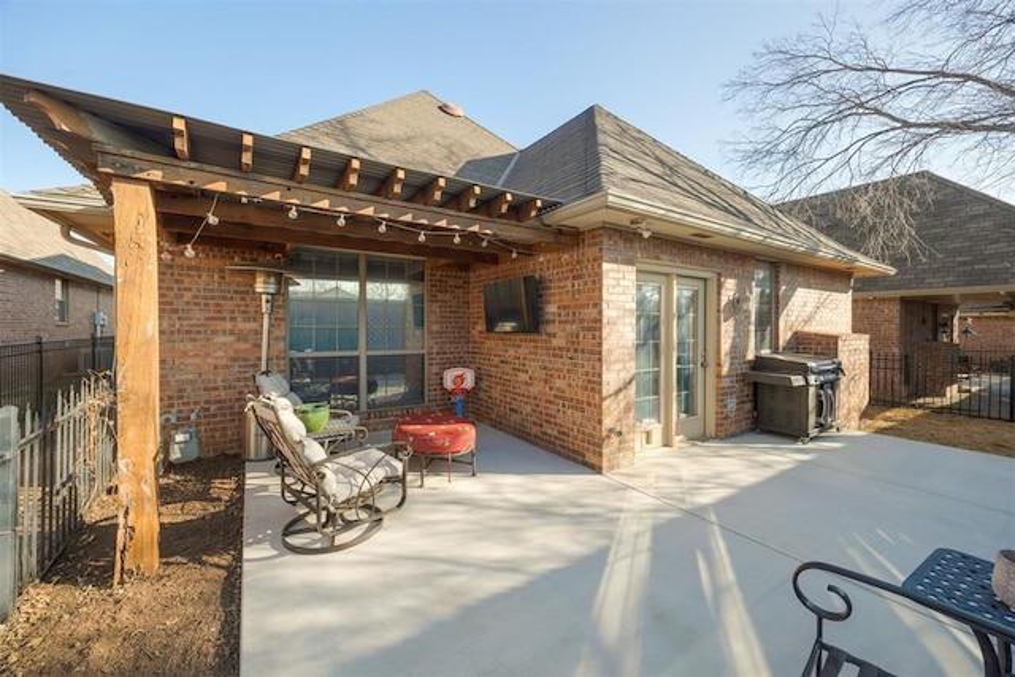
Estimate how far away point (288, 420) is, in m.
3.105
